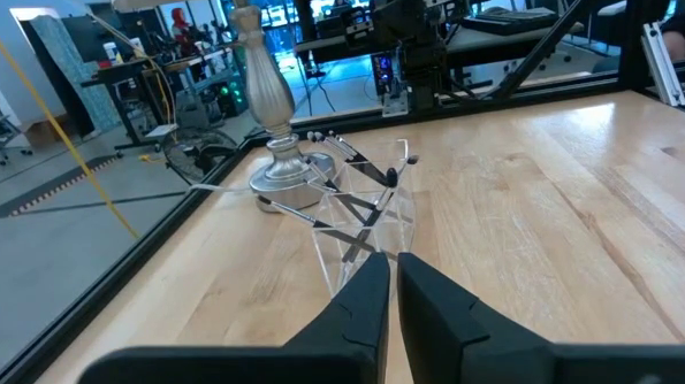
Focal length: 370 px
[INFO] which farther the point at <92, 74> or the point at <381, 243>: point at <92, 74>
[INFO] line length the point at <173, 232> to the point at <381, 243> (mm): 305
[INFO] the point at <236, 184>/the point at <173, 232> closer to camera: point at <173, 232>
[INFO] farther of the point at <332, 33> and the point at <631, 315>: point at <332, 33>
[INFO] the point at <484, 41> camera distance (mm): 1033
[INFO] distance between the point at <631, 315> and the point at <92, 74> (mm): 5636
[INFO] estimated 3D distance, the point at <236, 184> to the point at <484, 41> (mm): 809
